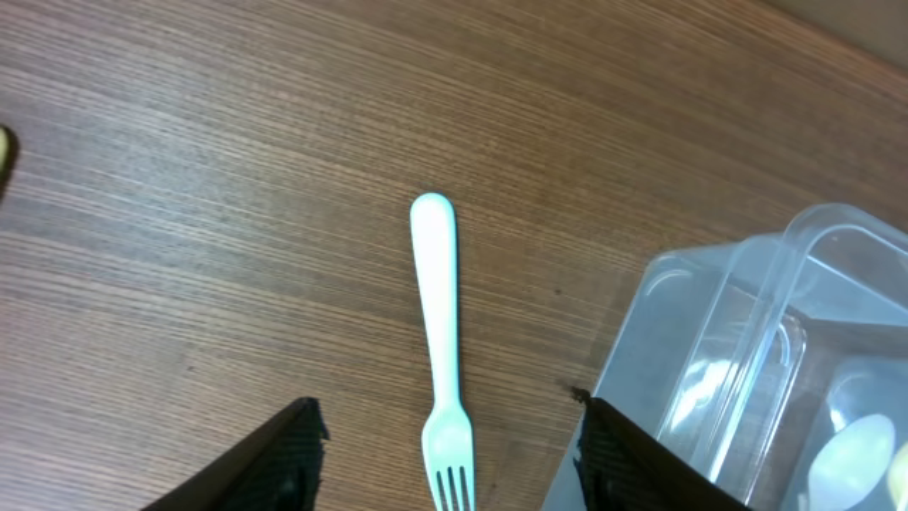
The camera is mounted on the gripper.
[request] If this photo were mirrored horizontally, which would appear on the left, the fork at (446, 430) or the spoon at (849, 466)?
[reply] the spoon
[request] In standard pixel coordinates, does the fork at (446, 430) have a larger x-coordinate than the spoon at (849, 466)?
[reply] no
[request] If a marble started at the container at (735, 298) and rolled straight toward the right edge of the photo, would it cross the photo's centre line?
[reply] no
